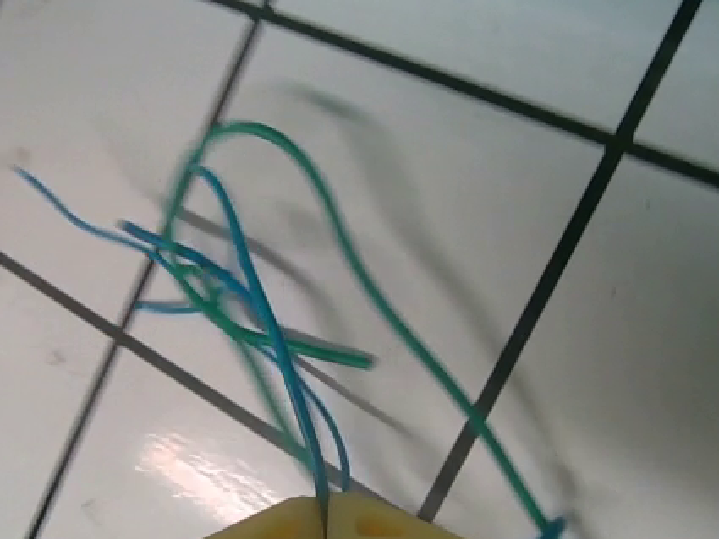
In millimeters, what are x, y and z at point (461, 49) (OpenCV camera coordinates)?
(24, -53, 165)

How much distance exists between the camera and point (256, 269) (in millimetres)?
178

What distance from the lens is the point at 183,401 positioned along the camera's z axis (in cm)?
18.2

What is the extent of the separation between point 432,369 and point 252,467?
5.5 centimetres

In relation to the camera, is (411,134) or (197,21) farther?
(197,21)

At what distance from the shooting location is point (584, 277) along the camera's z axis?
0.500 feet

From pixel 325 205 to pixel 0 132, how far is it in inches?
4.66

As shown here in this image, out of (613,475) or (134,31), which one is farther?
(134,31)

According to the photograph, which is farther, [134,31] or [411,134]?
[134,31]

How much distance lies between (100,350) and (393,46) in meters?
0.12

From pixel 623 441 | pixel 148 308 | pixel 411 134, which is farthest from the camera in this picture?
pixel 148 308

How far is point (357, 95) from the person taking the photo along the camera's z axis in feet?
0.57

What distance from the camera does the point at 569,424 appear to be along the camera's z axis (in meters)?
0.15

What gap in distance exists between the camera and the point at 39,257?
0.20 meters

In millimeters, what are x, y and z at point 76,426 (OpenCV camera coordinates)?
(-84, 47, 193)

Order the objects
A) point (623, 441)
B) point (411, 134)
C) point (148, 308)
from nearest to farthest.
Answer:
1. point (623, 441)
2. point (411, 134)
3. point (148, 308)

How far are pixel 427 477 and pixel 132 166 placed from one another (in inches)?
4.73

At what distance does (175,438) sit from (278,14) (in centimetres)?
12.0

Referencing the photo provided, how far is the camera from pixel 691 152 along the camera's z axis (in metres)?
0.15

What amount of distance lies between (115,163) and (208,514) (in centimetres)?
10.5

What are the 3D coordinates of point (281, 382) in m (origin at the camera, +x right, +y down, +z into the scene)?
(-0.020, 0.030, 0.173)

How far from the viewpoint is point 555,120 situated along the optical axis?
0.16 metres

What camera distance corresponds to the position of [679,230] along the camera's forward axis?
14.7cm
